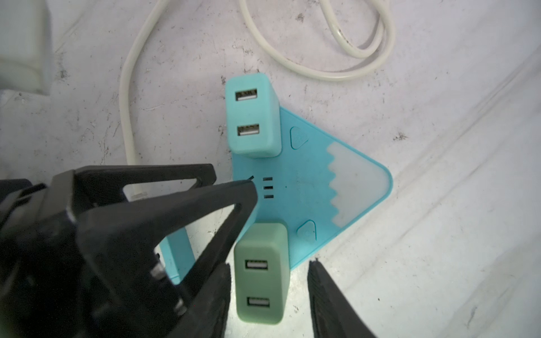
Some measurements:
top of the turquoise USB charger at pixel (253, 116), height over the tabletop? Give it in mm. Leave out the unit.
81
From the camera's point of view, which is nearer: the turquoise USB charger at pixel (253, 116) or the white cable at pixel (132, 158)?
turquoise USB charger
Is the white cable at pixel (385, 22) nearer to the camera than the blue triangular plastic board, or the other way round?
blue triangular plastic board
